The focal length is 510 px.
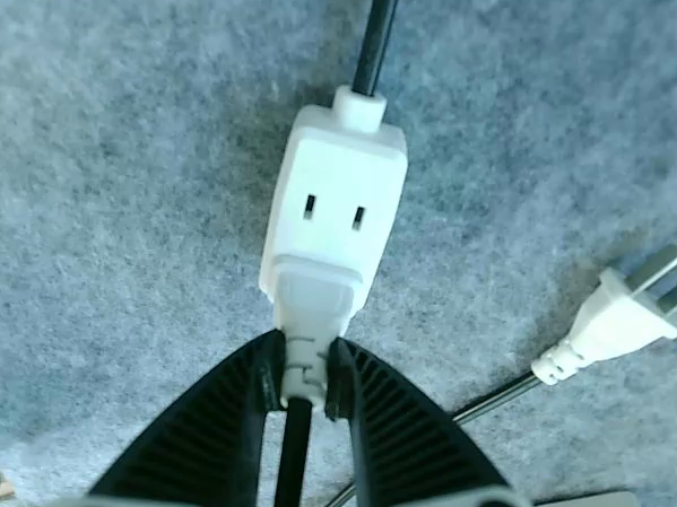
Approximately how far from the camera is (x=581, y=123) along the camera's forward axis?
115mm

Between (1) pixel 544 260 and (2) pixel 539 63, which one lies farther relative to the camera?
(1) pixel 544 260

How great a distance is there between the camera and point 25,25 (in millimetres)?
121

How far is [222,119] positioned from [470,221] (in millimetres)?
68

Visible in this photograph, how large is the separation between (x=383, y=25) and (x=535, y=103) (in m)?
0.038

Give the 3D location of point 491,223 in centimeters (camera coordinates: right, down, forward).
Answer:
(3.9, -0.8, 13.0)

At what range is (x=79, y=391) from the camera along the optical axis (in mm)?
186

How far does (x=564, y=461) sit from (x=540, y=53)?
5.24 inches

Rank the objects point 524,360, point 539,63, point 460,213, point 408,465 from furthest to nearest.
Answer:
point 524,360
point 460,213
point 539,63
point 408,465

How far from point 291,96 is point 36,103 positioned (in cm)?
6.6

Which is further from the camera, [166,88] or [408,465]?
[166,88]

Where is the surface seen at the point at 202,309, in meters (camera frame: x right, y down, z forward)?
(-0.042, 0.017, 0.158)

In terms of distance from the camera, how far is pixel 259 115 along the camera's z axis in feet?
0.413

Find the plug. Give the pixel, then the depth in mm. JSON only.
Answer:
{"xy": [309, 307], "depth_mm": 123}

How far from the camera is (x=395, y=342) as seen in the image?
156 mm

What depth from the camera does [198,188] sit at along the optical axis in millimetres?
137

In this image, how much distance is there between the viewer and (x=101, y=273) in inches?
6.16

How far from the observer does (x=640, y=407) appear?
0.155m
